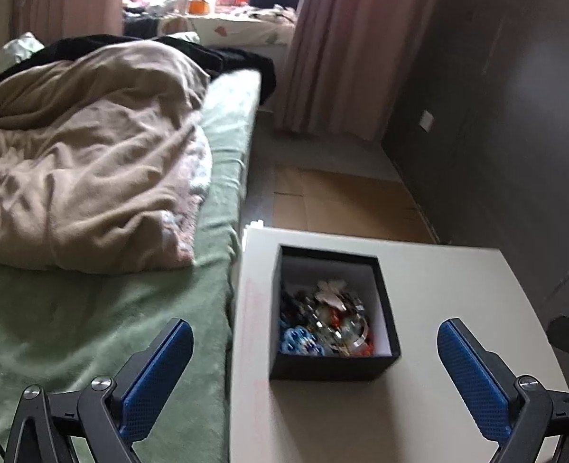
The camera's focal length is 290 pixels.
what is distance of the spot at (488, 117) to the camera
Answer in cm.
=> 80.5 centimeters or so.
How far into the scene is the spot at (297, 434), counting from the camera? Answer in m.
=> Around 0.197 meters.
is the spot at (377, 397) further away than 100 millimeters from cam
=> yep
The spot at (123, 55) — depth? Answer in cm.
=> Around 44.4 centimeters.
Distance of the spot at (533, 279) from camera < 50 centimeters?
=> nope
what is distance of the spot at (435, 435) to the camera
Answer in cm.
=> Roughly 19.8 centimeters.
